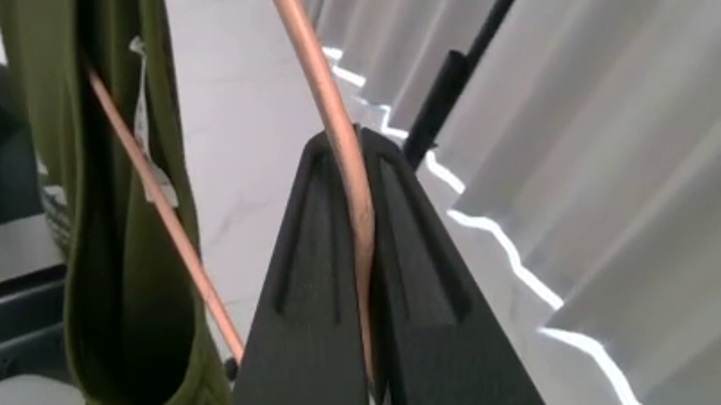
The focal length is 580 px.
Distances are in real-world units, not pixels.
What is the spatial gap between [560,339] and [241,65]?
1290 mm

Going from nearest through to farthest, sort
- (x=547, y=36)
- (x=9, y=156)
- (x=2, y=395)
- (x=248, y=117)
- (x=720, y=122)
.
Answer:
(x=2, y=395)
(x=9, y=156)
(x=720, y=122)
(x=547, y=36)
(x=248, y=117)

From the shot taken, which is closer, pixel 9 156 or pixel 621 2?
pixel 9 156

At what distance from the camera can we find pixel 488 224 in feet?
5.856

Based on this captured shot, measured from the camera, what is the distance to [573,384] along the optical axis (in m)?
1.488

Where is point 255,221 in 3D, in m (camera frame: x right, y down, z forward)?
(-0.276, 0.047, 1.493)

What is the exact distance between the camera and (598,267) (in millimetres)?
1485

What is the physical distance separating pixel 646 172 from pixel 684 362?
434mm

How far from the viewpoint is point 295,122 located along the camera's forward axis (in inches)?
71.97

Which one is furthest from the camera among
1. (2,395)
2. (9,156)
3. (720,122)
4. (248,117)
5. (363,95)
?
(363,95)

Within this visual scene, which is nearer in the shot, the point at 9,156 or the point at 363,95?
the point at 9,156

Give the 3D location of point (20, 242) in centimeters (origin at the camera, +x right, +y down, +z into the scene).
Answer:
(-24.9, 3.0, 40.2)

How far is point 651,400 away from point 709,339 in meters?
0.229

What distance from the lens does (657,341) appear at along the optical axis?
4.771 feet

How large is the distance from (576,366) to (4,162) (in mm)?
1425

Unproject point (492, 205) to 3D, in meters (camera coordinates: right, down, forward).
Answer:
(0.379, 0.004, 1.761)

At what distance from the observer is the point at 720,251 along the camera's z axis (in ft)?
4.275

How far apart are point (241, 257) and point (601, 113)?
3.080 feet

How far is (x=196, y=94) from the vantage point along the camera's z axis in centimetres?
176.0

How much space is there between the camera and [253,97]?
1.844 meters

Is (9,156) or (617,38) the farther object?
(617,38)

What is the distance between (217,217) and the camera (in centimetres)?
145.9

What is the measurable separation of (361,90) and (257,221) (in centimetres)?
76.4
